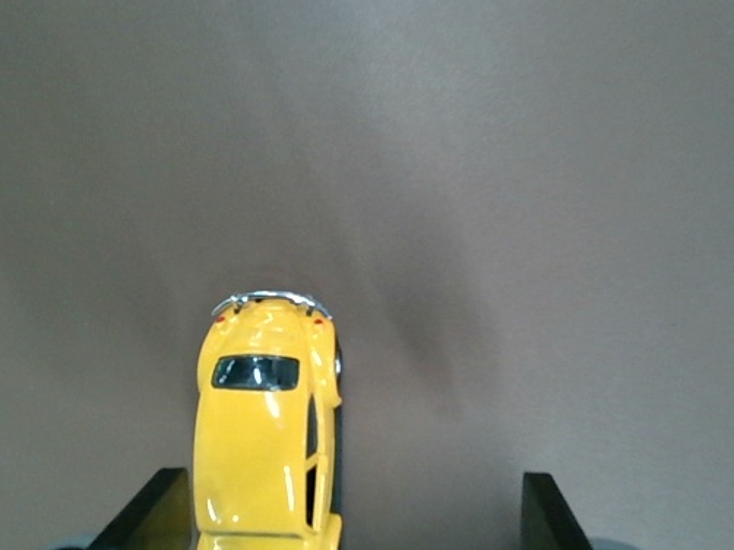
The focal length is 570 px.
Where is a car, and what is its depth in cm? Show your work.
Location: (269, 367)
Edges: (193, 453), (335, 453)
Span in the image = 335 − 193 = 142 px
Real span ≈ 4.2 cm
Distance = focal length × real span ÷ span in the image = 570 × 4.2 ÷ 142 = 16.9 cm
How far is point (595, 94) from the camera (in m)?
0.198
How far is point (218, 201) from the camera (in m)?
0.202
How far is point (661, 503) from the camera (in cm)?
20.2
